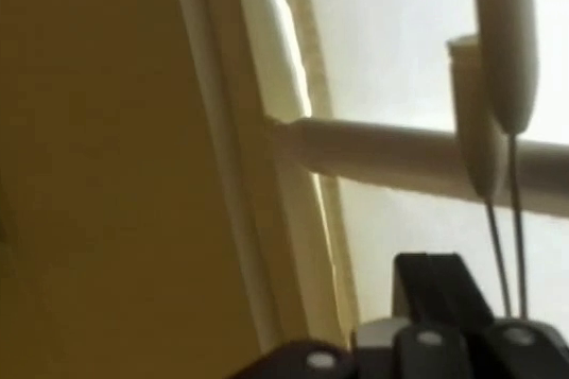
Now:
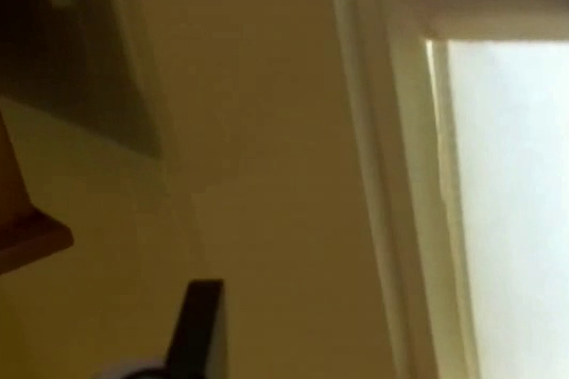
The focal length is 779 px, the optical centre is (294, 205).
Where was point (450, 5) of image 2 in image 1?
[337, 147]
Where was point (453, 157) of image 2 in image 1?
[349, 291]
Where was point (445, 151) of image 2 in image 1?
[340, 285]
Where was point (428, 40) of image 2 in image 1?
[315, 174]
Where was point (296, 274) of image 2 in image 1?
out of view
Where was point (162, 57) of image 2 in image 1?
[1, 154]
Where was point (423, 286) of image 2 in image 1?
out of view
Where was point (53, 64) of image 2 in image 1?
out of view
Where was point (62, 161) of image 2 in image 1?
out of view
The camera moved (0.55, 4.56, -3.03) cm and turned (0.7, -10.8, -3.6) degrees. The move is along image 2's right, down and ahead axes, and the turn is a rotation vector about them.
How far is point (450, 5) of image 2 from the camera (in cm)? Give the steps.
Match in image 1: (337, 147)
Lens distortion: small
With the camera's turn undone = (337, 147) rotated by (-0.7, 10.8, 3.6) degrees = (491, 163)
Shift in y = 163 − 5 = 158 px
Pixels from centre = 163 − 205 = -42 px
Depth = (focal length × move down − pixels from centre × move ahead) ÷ shift = (779 × 4.56 − (-42) × (-3.03)) ÷ 158 = (3552.24 − 127.26) ÷ 158 = 3424.98 ÷ 158 = 21.7 cm
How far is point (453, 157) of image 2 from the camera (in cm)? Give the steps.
Match in image 1: (349, 291)
Lens distortion: small
With the camera's turn undone = (349, 291) rotated by (-0.7, 10.8, 3.6) degrees = (494, 312)
Shift in y = 312 − 157 = 155 px
Pixels from centre = 312 − 205 = 107 px
Depth = (focal length × move down − pixels from centre × move ahead) ÷ shift = (779 × 4.56 − 107 × (-3.03)) ÷ 155 = (3552.24 − (-324.21)) ÷ 155 = 3876.45 ÷ 155 = 25.0 cm
